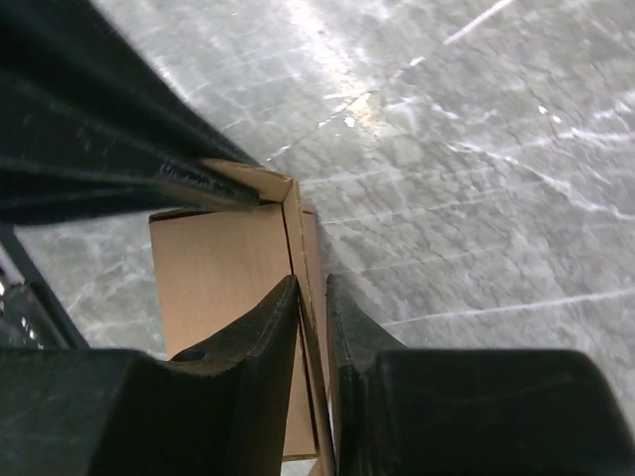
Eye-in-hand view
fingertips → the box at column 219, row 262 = 4 centimeters
